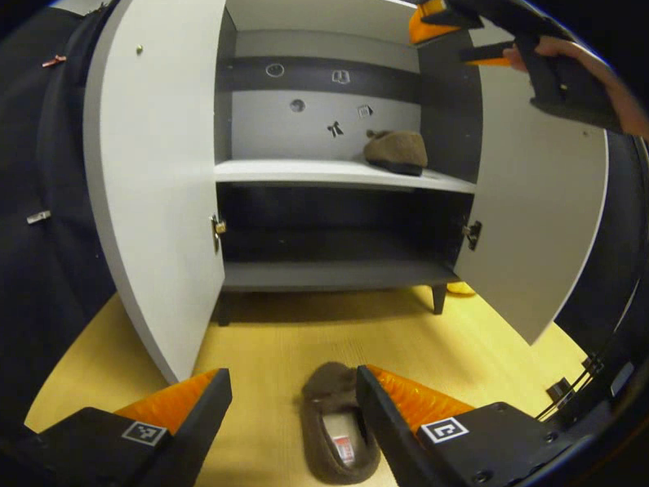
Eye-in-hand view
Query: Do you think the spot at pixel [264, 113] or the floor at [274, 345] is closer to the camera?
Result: the floor at [274, 345]
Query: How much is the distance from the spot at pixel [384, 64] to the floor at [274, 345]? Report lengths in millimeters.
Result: 813 mm
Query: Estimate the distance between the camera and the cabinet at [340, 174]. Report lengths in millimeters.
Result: 366 mm
